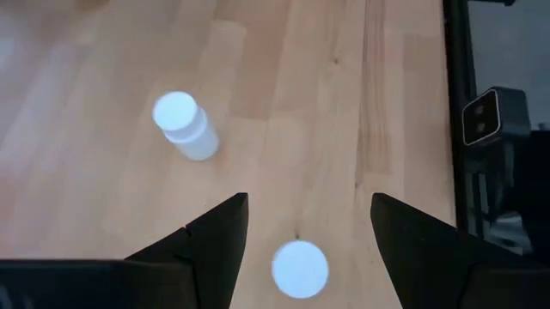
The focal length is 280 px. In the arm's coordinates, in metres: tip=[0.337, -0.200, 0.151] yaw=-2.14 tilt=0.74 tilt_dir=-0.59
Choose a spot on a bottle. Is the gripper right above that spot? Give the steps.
Bottle: pixel (300, 269)
Where the gripper would land: (286, 243)
Gap right in the image: about 0.006 m
Gap up in the image: about -0.022 m
Image right, in the arm's axes = (cos(yaw), sin(yaw)) = (cos(-2.14), sin(-2.14)) = (-0.539, -0.842)
Image up, in the arm's axes = (-sin(yaw), cos(yaw)) = (0.842, -0.539)
Move = gap right * image right + gap up * image up = 0.006 * (-0.539, -0.842) + (-0.022) * (0.842, -0.539) = (-0.022, 0.007) m
Target = tip + move = (0.337, -0.200) + (-0.022, 0.007) = (0.315, -0.193) m
Length of the move = sqrt((-0.022)^2 + 0.007^2) = 0.023 m
Lined up (within 0.02 m)? 0.023 >= 0.02, so no
